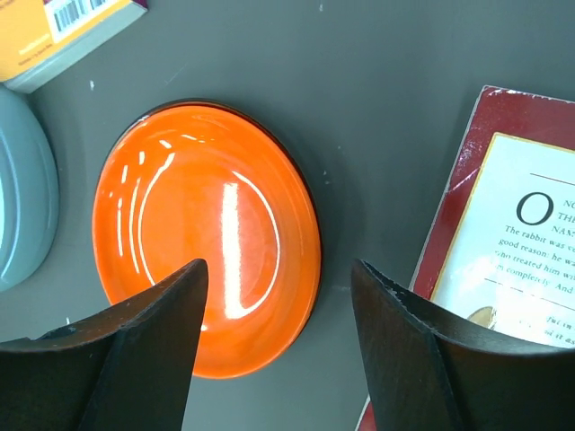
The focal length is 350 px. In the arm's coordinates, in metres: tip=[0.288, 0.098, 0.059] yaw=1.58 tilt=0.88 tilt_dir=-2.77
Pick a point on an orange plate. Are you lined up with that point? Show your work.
Orange plate: at (199, 183)
Going straight down, the gripper lands at: (298, 257)
Gap right in the picture ≈ -0.065 m
Gap up in the picture ≈ 0.036 m
Picture right, in the arm's axes = (cos(yaw), sin(yaw)) = (cos(1.58), sin(1.58)) = (-0.009, 1.000)
Picture up, in the arm's axes = (-sin(yaw), cos(yaw)) = (-1.000, -0.009)
Move = gap right × picture right + gap up × picture up = -0.065 × (-0.009, 1.000) + 0.036 × (-1.000, -0.009) = (-0.035, -0.065) m
Goal = tip + move = (0.288, 0.098) + (-0.035, -0.065) = (0.253, 0.033) m
Length of the move = √((-0.035)² + (-0.065)²) = 0.074 m
Lined up (within 0.02 m)? 0.074 ≥ 0.02, so no
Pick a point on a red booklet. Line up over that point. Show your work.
Red booklet: at (496, 265)
Going straight down, the gripper lands at: (298, 257)
Gap right in the picture ≈ 0.085 m
Gap up in the picture ≈ 0.001 m
Picture right, in the arm's axes = (cos(yaw), sin(yaw)) = (cos(1.58), sin(1.58)) = (-0.009, 1.000)
Picture up, in the arm's axes = (-sin(yaw), cos(yaw)) = (-1.000, -0.009)
Move = gap right × picture right + gap up × picture up = 0.085 × (-0.009, 1.000) + 0.001 × (-1.000, -0.009) = (-0.002, 0.085) m
Goal = tip + move = (0.288, 0.098) + (-0.002, 0.085) = (0.286, 0.183) m
Length of the move = √((-0.002)² + 0.085²) = 0.085 m
Lined up already (within 0.02 m)? 0.085 ≥ 0.02, so no
